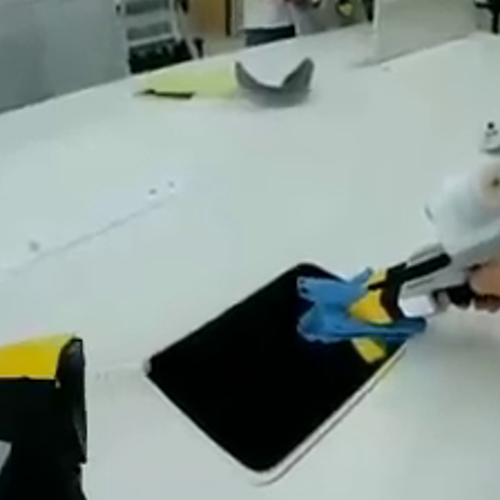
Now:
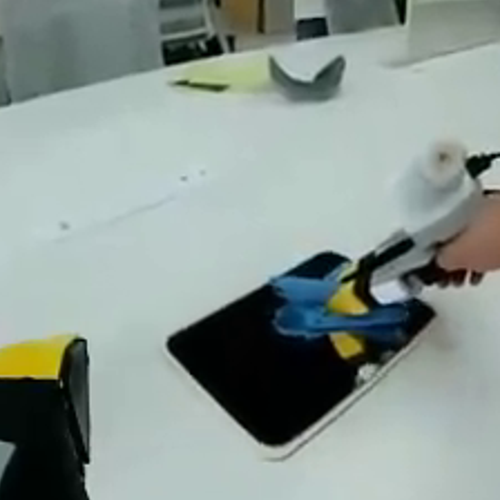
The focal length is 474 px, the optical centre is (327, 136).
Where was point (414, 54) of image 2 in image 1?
[382, 53]
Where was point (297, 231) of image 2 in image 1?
[274, 242]
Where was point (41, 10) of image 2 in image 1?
[8, 20]
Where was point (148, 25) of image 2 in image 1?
[115, 32]
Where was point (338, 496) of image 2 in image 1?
out of view
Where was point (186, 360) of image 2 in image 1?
[165, 385]
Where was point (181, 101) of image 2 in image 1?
[149, 110]
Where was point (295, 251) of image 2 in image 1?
[273, 263]
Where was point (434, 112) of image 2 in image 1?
[406, 112]
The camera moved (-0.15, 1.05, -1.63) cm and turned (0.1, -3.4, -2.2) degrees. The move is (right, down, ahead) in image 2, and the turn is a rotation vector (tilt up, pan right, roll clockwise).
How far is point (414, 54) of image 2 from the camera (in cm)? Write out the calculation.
Match in image 1: (382, 53)
Lens distortion: small
With the camera's turn undone = (382, 53) rotated by (-0.1, 3.4, 2.2) degrees = (414, 56)
Disparity in y = 56 − 54 = 2 px, too small to triangulate
Estimated depth ≈ 140.0 cm
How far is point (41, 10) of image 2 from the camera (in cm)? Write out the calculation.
Match in image 1: (8, 20)
Lens distortion: too large to triangulate
Estimated depth ≈ 102.6 cm
